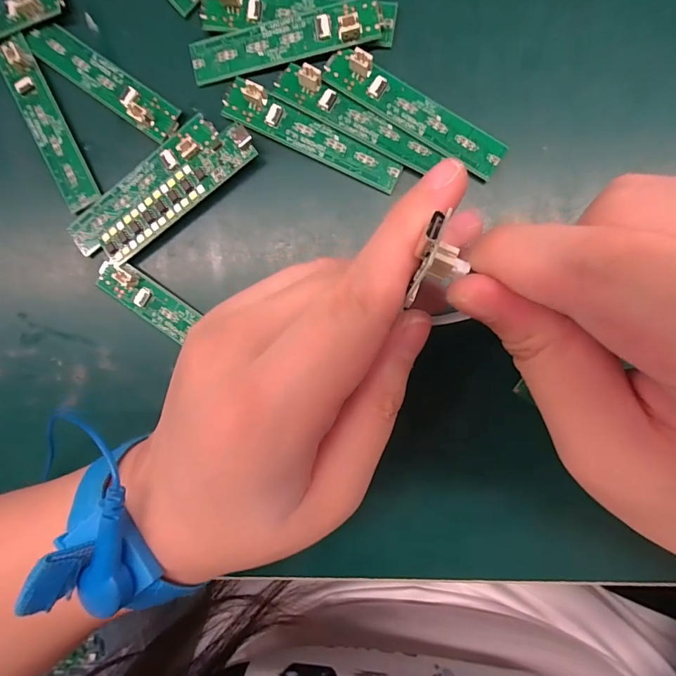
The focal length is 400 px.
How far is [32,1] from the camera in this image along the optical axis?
7.01 inches

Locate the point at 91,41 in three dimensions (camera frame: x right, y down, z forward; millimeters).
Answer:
(-114, -137, 186)

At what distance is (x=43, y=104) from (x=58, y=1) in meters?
0.04

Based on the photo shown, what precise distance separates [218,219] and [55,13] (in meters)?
0.12

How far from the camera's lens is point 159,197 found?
0.18 meters

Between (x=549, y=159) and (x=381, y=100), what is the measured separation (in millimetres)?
75

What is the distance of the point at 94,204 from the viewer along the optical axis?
189mm

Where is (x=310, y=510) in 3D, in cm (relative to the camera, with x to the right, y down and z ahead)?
(-0.7, 4.5, 10.5)

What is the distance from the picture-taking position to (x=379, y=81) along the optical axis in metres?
0.17

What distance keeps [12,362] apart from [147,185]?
111mm

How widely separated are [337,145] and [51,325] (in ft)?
0.53

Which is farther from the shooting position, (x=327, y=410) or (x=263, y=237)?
(x=263, y=237)

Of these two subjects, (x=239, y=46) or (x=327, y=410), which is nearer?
(x=327, y=410)

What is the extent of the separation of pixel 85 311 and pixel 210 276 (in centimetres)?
6.5

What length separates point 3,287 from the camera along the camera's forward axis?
201 mm

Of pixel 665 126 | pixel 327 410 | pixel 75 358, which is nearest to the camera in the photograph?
pixel 327 410

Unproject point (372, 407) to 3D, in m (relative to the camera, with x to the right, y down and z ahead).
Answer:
(0.009, 0.018, 0.107)

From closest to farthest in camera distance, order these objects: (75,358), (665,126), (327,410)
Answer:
(327,410) → (665,126) → (75,358)

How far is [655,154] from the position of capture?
0.17 meters

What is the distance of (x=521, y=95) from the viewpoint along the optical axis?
6.71 inches

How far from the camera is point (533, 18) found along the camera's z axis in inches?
6.61

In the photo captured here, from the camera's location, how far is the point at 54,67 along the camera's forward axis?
18.8 cm
